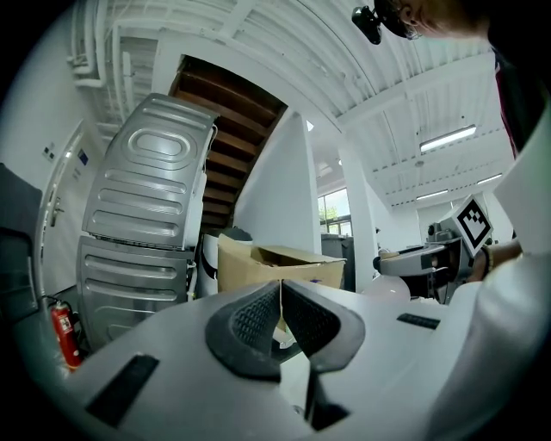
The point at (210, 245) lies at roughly 1.17 m from the camera.
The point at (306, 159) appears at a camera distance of 1.13 m.
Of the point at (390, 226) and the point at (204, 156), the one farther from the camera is the point at (390, 226).
